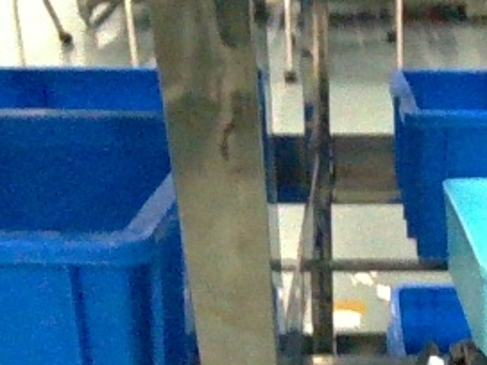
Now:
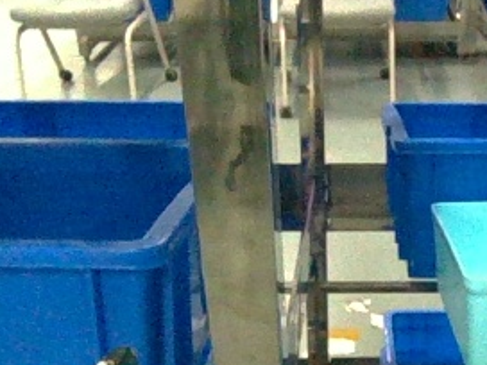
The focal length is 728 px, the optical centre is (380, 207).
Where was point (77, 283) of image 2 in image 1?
[55, 281]
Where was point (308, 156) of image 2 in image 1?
[312, 126]
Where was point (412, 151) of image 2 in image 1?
[422, 124]
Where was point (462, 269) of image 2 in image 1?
[477, 255]
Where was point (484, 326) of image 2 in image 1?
out of view
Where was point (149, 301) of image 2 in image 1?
[135, 299]
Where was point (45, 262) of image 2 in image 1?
[18, 258]
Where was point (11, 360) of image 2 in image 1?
out of view
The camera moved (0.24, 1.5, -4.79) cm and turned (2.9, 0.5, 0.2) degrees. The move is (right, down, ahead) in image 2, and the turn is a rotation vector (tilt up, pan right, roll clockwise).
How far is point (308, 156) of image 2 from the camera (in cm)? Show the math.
In image 1: (312, 126)
Lens distortion: small
With the camera's turn undone = (312, 126) rotated by (-2.9, -0.5, -0.2) degrees = (306, 163)
Disparity in y = 163 − 156 = 7 px, too small to triangulate
Estimated depth ≈ 107.8 cm
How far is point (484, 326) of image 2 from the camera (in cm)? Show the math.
In image 1: out of view, so can't triangulate
Estimated depth ≈ 61.8 cm
